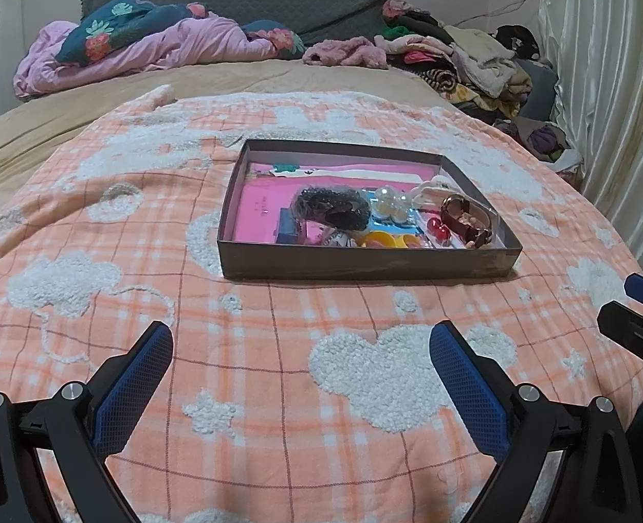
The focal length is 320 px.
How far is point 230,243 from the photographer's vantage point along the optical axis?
24.4cm

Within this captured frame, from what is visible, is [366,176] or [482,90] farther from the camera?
[482,90]

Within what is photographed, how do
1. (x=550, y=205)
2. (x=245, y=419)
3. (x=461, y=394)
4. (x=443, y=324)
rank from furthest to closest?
(x=550, y=205) > (x=245, y=419) > (x=443, y=324) > (x=461, y=394)

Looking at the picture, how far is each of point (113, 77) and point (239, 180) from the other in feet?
4.253

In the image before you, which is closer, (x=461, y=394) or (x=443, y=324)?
(x=461, y=394)

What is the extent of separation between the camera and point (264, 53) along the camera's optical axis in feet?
4.114

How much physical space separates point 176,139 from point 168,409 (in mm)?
450

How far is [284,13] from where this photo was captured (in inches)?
60.48

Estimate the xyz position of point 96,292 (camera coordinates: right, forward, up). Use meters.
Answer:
(-0.195, 0.225, -0.031)

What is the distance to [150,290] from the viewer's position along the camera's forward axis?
23.9 cm

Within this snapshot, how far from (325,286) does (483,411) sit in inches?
8.13

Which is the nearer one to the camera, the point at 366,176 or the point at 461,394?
the point at 461,394

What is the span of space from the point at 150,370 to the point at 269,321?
0.154m

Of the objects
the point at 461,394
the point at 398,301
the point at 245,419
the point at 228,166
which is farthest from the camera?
the point at 228,166

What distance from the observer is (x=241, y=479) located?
0.156 m

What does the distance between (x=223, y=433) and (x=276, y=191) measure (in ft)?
0.922

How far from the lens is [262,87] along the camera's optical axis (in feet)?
2.703

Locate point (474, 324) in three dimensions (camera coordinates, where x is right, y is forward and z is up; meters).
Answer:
(0.141, 0.263, -0.059)

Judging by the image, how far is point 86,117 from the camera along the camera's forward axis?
1.984ft

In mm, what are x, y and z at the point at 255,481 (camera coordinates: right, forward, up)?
(-37, 156, -135)

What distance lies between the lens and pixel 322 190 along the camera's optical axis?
0.275m

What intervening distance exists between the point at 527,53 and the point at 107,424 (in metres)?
2.422

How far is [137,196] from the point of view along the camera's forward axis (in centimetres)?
33.2
